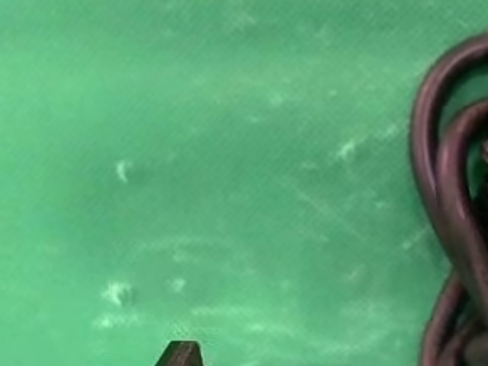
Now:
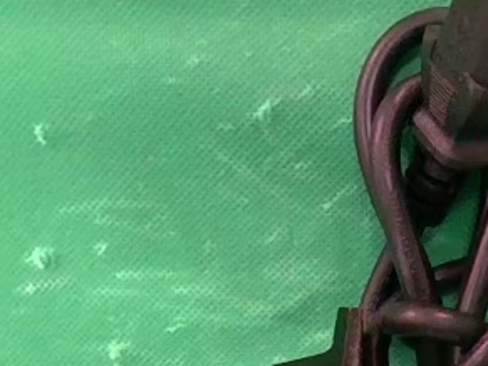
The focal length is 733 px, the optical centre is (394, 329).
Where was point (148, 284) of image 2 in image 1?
[225, 320]
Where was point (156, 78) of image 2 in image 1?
[239, 116]
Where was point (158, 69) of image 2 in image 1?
[240, 107]
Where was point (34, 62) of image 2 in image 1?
[117, 101]
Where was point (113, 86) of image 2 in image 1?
[195, 124]
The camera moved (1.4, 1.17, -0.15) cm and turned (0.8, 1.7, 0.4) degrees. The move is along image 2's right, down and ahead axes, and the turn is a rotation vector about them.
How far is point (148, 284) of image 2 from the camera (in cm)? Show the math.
In image 1: (225, 320)
Lens distortion: small
Corrected for the turn = (225, 320) rotated by (-0.8, -1.7, -0.4) degrees = (202, 331)
Parallax in x = 202 − 148 = 54 px
Pixels from centre = 202 − 394 = -192 px
Depth = (focal length × move right − pixels from centre × move ahead) ÷ parallax = (733 × 1.4 − (-192) × (-0.15)) ÷ 54 = (1026.2 − 28.8) ÷ 54 = 997.4 ÷ 54 = 18.5 cm
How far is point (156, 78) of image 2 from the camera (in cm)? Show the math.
In image 1: (239, 116)
Lens distortion: small
Corrected for the turn = (239, 116) rotated by (-0.8, -1.7, -0.4) degrees = (215, 127)
Parallax in x = 215 − 156 = 59 px
Pixels from centre = 215 − 394 = -179 px
Depth = (focal length × move right − pixels from centre × move ahead) ÷ parallax = (733 × 1.4 − (-179) × (-0.15)) ÷ 59 = (1026.2 − 26.85) ÷ 59 = 999.35 ÷ 59 = 16.9 cm
